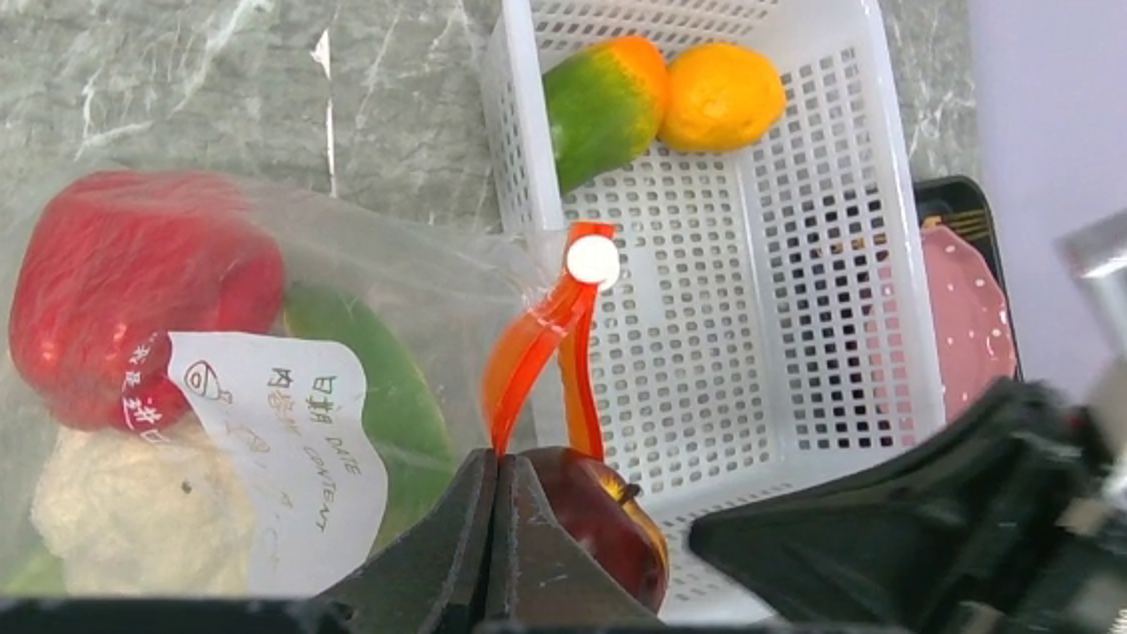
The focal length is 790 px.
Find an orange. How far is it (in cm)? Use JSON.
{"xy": [726, 89], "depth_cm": 45.8}
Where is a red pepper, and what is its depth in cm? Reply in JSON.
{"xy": [104, 295], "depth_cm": 25.9}
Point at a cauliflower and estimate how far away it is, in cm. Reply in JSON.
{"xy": [140, 519], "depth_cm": 27.6}
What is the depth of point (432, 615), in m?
0.07
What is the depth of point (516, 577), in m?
0.09
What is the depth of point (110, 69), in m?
0.35
